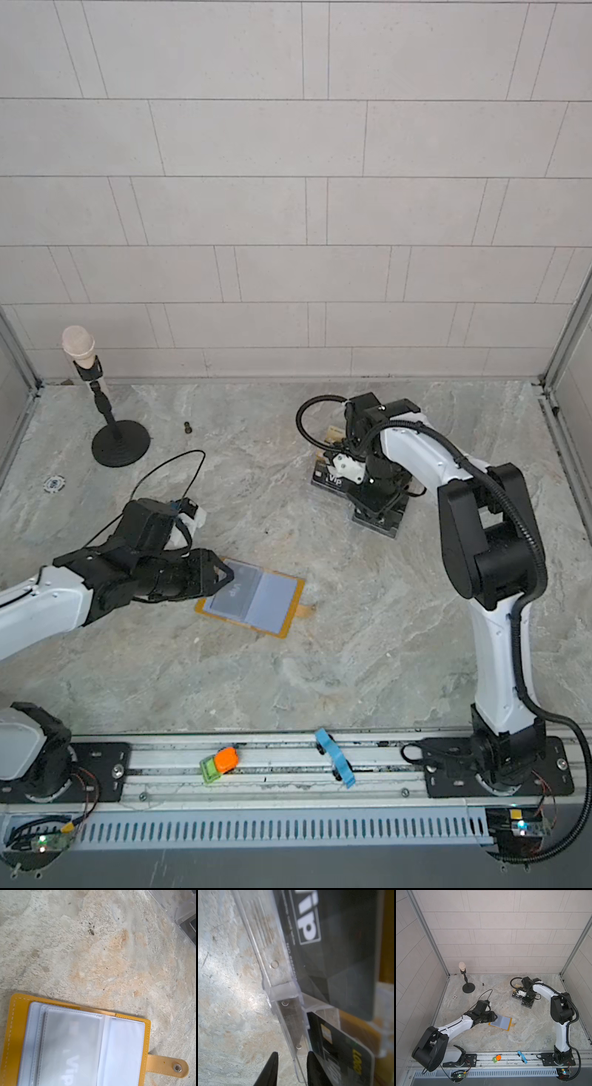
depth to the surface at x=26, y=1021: 121 millimetres
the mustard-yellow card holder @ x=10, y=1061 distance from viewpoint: 113 millimetres
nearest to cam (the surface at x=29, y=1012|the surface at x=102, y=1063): the surface at x=29, y=1012
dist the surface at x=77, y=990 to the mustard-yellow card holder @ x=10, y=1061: 73 millimetres
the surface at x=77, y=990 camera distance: 150 millimetres
